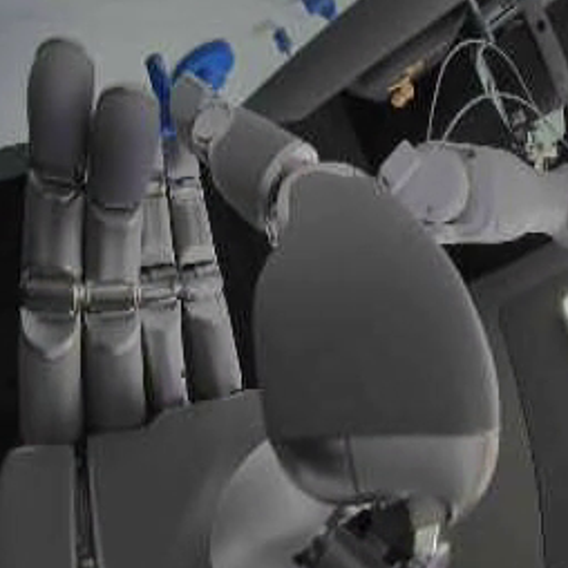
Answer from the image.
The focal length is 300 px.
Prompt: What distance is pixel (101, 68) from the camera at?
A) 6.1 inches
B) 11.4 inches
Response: A) 6.1 inches

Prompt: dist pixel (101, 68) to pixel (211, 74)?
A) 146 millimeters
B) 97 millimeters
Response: B) 97 millimeters

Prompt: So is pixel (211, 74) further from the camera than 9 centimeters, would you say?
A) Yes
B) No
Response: A) Yes

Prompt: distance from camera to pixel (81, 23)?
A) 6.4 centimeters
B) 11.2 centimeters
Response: B) 11.2 centimeters

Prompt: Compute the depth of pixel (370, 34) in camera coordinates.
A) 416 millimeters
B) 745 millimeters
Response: A) 416 millimeters

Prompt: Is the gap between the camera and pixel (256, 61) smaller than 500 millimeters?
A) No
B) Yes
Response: B) Yes

